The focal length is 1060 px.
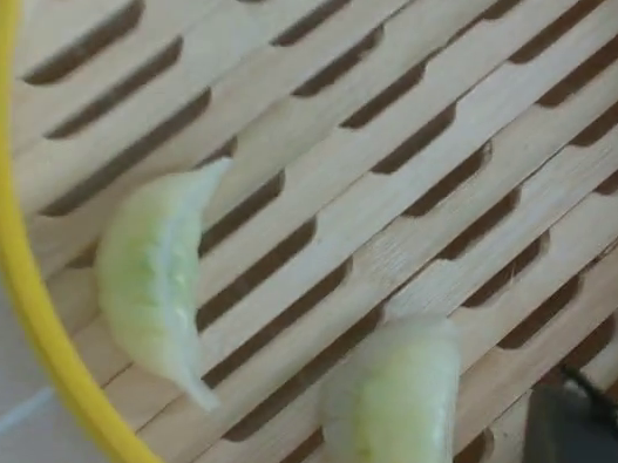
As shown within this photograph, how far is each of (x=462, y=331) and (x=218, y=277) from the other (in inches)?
2.37

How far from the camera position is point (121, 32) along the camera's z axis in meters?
0.24

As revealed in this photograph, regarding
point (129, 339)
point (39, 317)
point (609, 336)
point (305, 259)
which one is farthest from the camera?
point (609, 336)

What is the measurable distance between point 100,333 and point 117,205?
0.092 feet

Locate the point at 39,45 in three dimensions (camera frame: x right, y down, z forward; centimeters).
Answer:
(-5.6, -3.9, 21.7)

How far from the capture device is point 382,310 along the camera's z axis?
252mm

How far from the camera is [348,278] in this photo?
0.25m

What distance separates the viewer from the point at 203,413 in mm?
234

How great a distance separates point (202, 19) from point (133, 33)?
0.02 m

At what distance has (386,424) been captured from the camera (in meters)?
0.23

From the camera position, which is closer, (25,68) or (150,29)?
(25,68)

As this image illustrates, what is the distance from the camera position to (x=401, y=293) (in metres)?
0.25

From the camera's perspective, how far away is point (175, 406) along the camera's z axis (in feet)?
0.74

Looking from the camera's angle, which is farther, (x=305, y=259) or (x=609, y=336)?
(x=609, y=336)

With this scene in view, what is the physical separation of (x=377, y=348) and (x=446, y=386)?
18mm

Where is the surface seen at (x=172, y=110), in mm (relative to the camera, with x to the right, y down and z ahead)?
(-31, -27, 238)

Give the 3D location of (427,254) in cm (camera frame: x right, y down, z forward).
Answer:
(2.8, 0.6, 25.6)

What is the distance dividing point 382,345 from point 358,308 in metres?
0.01

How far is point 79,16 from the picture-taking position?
230 mm

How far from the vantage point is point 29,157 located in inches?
8.53

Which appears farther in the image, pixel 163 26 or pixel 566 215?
pixel 566 215

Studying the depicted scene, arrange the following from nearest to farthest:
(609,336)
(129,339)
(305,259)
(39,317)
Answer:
(39,317)
(129,339)
(305,259)
(609,336)

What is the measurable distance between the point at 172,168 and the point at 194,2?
40mm
